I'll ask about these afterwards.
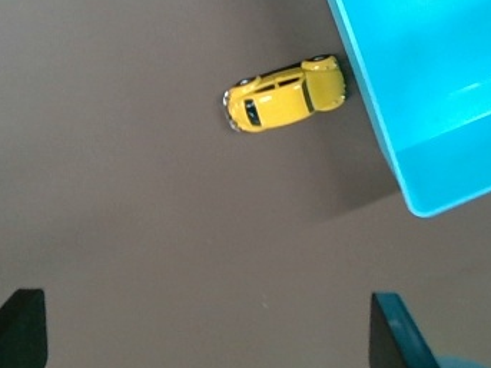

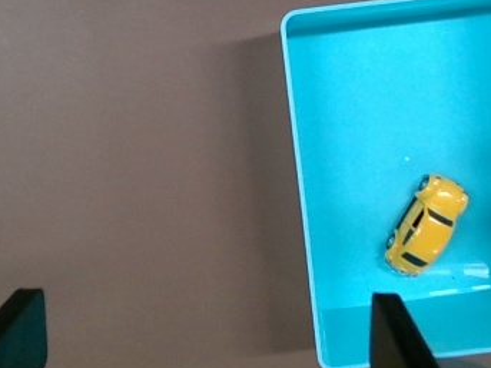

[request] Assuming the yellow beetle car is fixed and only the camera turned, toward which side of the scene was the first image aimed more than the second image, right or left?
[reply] right
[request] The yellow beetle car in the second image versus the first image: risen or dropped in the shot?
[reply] dropped
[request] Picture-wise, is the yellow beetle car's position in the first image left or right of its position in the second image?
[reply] left
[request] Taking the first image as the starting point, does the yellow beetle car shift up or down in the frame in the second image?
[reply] down
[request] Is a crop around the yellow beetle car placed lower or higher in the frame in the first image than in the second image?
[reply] higher
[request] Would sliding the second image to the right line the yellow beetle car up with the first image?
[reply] no
